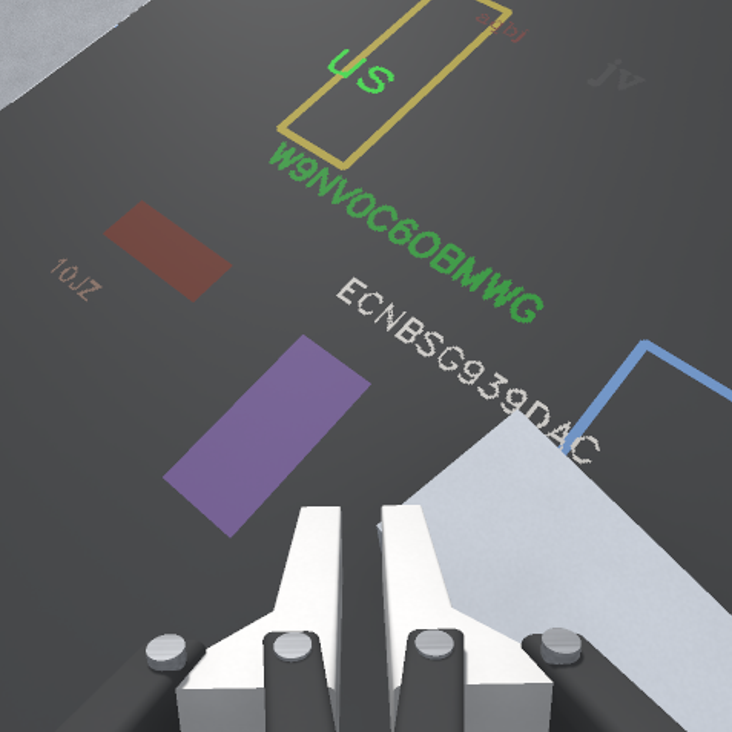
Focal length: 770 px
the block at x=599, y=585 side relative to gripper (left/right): Right
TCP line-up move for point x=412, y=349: Right 1.3 cm / up 1.3 cm
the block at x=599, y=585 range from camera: 13.5 cm
